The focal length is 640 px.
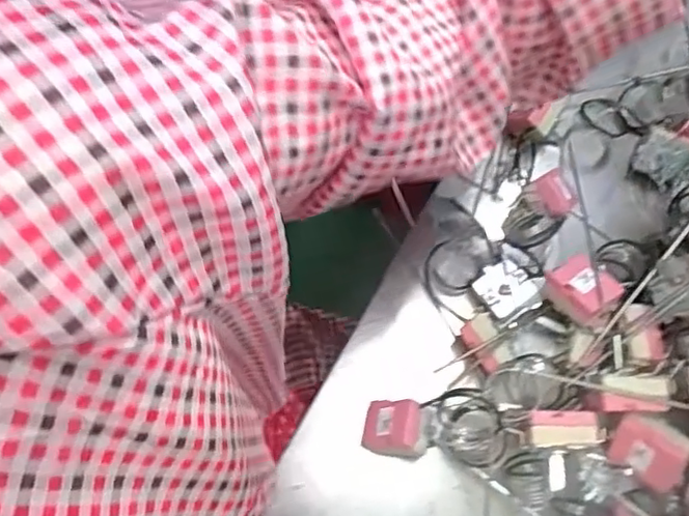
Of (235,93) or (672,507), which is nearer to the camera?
(235,93)

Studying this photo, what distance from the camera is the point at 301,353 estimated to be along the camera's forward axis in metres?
0.557

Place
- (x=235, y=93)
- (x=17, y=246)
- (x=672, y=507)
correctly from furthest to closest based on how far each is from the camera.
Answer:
1. (x=672, y=507)
2. (x=235, y=93)
3. (x=17, y=246)

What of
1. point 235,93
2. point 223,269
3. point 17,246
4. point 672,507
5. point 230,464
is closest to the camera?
point 17,246

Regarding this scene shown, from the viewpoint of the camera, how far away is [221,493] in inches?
9.48

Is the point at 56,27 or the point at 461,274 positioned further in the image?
the point at 461,274

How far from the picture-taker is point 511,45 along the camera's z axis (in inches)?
12.29

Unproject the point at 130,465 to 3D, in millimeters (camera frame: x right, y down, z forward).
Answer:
(-68, 66, 203)

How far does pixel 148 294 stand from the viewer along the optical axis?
187 mm

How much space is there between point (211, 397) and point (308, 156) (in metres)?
0.096

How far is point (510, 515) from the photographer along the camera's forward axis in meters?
0.463

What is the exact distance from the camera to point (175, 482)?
221 mm

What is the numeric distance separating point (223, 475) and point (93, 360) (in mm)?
84

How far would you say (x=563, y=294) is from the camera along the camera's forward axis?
469 mm

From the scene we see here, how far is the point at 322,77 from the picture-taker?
9.19 inches

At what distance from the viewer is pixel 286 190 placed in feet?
0.818

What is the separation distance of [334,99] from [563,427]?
29.6cm

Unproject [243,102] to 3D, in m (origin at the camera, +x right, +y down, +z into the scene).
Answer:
(-0.031, -0.047, 0.195)

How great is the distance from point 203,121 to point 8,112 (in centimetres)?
5.2

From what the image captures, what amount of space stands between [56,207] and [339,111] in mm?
124

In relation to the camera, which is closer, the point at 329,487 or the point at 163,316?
the point at 163,316

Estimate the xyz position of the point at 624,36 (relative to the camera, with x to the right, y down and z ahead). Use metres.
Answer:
(0.133, -0.106, 0.308)
